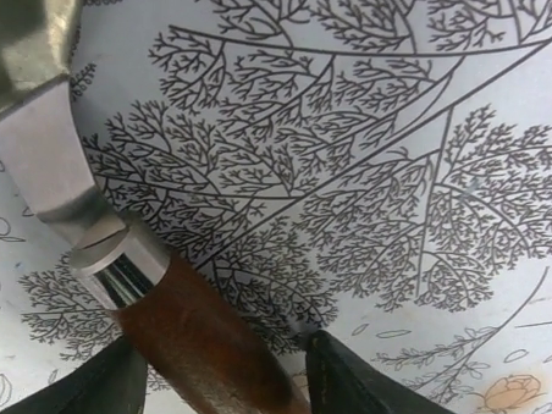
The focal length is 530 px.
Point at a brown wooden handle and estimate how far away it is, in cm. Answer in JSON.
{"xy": [186, 329], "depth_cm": 11.3}
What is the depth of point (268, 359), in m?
0.127
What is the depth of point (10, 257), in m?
0.131
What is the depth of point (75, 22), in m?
0.090
